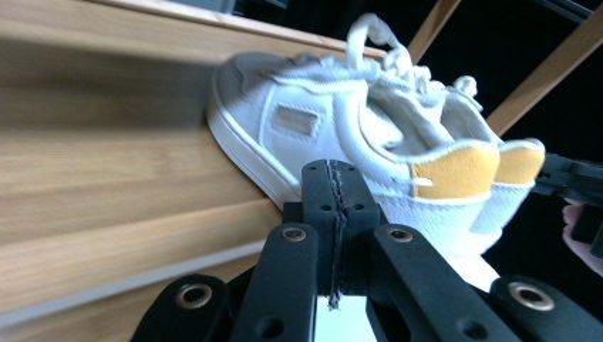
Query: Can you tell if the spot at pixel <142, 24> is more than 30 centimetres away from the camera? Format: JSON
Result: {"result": false}
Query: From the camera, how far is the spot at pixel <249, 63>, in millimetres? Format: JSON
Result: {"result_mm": 162}
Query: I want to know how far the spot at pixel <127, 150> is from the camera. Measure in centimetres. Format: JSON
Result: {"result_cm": 14.1}
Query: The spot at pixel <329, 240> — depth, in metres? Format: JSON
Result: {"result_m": 0.080}
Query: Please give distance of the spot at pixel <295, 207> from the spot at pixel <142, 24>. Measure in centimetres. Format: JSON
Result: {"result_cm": 20.8}
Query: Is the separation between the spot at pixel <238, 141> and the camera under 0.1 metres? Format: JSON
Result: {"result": false}
